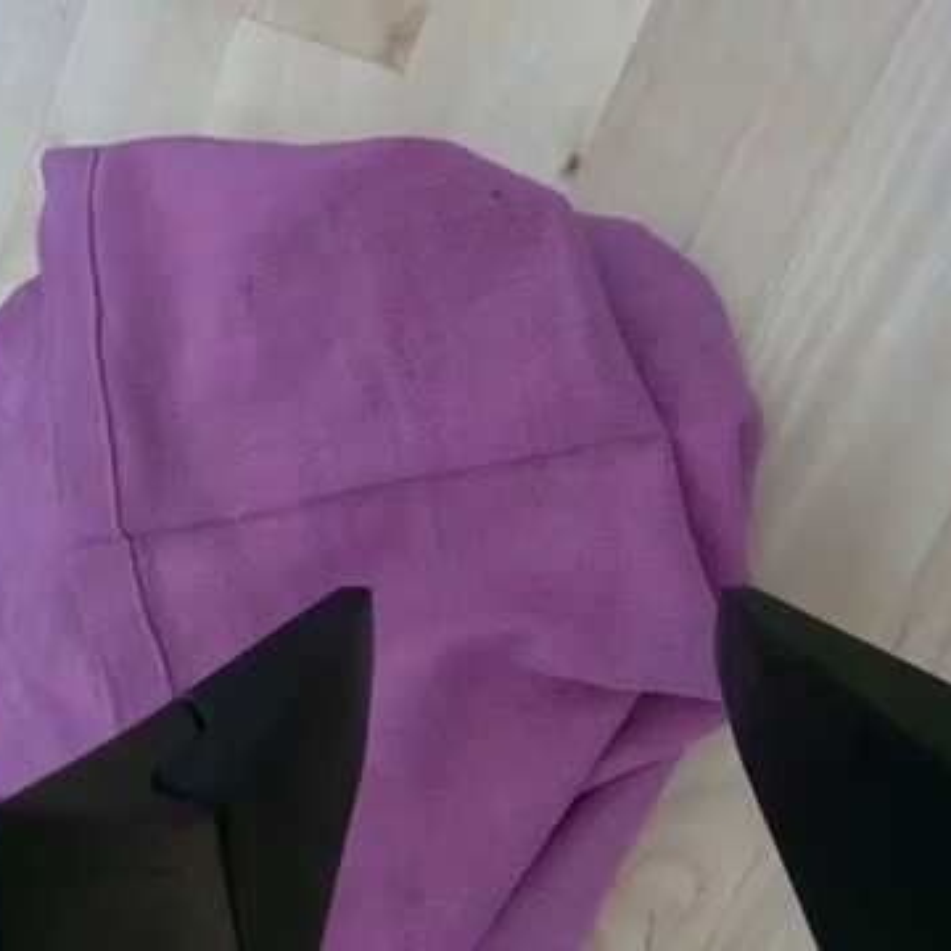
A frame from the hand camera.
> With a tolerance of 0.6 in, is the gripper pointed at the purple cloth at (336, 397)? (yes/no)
no
